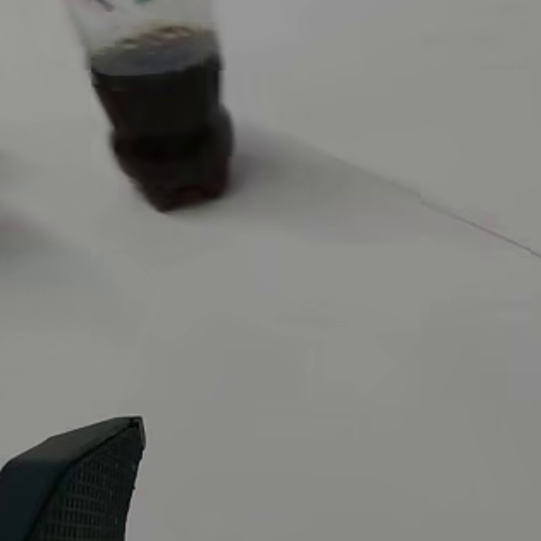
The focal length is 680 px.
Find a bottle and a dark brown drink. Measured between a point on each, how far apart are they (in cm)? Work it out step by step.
Bottle: pixel (141, 12), depth ≈ 29.1 cm
Dark brown drink: pixel (160, 79), depth ≈ 29.5 cm
Offset across the image ≈ 2.9 cm
Depth offset = 29.5 - 29.1 = 0.4 cm
Total distance = sqrt(offset across the image^2 + depth offset^2) = sqrt(2.9^2 + 0.4^2) = 2.9 cm
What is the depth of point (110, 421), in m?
0.10
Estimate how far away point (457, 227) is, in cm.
31.3
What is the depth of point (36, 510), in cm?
6.7
